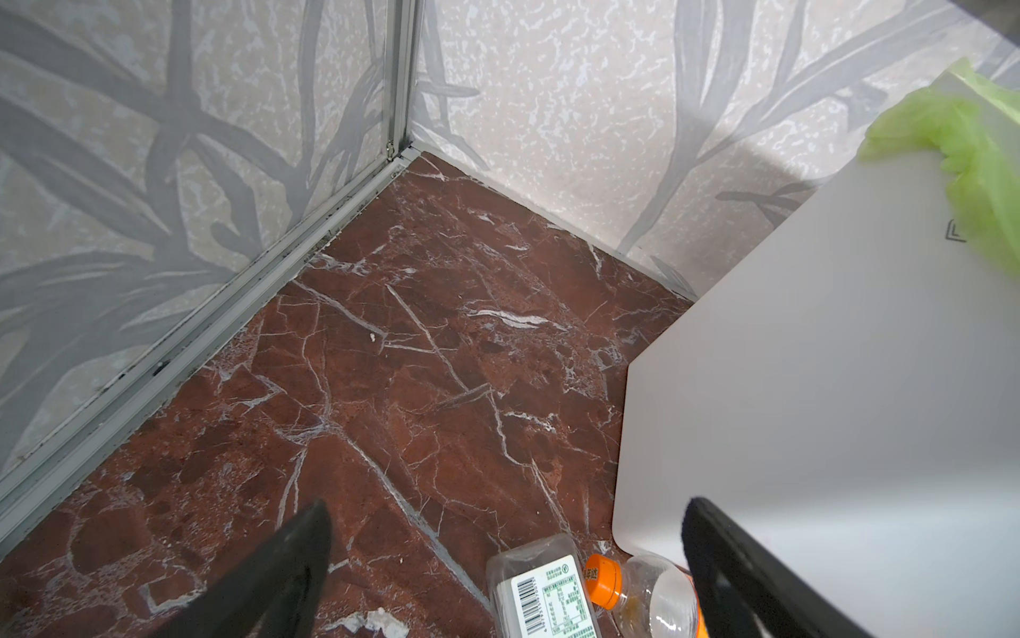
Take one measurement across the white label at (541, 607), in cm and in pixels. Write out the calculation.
Real span ~ 5.2 cm
Edge pixels: (516, 615), (584, 595)
Span in the image = sqrt((584 - 516)**2 + (615 - 595)**2) = 71 px
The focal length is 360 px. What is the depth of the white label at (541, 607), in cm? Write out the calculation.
Depth = focal length * real span / span in the image = 360 * 5.2 / 71 = 26.4 cm
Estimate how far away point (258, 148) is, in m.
0.347
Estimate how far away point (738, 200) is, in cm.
47.3
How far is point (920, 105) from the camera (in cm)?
19.2
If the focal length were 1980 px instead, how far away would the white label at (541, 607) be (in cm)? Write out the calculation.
Depth = focal length * real span / span in the image = 1980 * 5.2 / 71 = 145.0 cm
